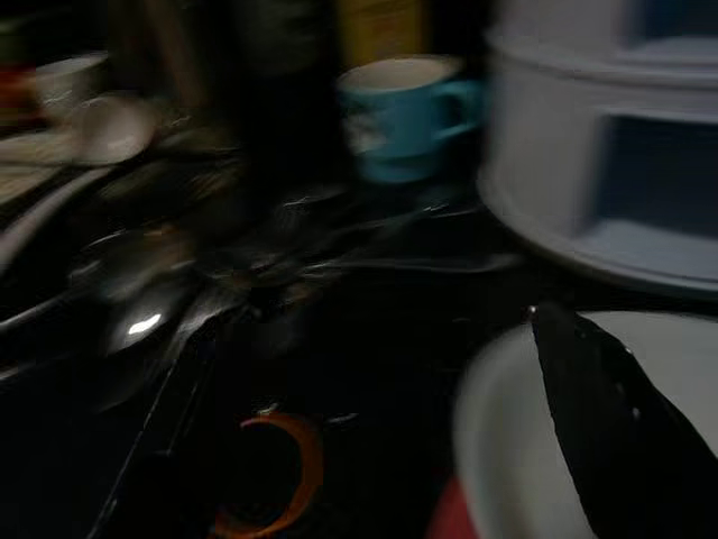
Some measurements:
How wide does the blue mug at pixel (397, 119) measure?
11.0 centimeters or so.
If I'm looking through this camera, how far away is the blue mug at pixel (397, 119)?
Roughly 34.7 centimeters from the viewpoint.
